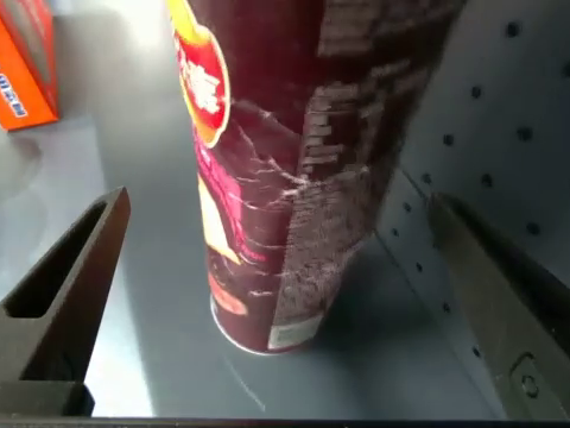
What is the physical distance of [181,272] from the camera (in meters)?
0.232

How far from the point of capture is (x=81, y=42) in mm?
370

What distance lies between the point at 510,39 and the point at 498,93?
0.019m

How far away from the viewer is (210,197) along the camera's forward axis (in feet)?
0.367

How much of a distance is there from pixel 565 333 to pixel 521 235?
0.095 metres

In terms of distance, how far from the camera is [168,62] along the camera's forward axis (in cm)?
36.3

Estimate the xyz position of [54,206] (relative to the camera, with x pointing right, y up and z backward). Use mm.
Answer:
(-159, 5, -253)

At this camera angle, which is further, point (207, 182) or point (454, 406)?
point (454, 406)

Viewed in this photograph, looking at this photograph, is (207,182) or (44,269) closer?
(44,269)

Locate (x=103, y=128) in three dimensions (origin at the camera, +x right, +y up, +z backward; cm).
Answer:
(-14.6, 6.9, -30.2)

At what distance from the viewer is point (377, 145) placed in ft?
0.282

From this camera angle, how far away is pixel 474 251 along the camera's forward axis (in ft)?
0.328

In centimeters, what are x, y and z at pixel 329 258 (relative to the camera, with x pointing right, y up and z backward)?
(1.3, -1.4, -12.1)

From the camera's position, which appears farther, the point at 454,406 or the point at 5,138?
the point at 5,138

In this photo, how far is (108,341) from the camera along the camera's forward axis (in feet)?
0.670

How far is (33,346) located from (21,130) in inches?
11.67

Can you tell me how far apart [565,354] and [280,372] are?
0.506 ft

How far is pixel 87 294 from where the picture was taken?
0.086 metres

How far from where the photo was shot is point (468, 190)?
179mm

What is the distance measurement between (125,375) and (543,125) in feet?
0.702

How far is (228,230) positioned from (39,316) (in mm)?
54

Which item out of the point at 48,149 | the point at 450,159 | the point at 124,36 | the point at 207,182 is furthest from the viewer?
the point at 124,36

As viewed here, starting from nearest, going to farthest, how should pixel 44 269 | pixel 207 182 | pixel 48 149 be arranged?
pixel 44 269
pixel 207 182
pixel 48 149
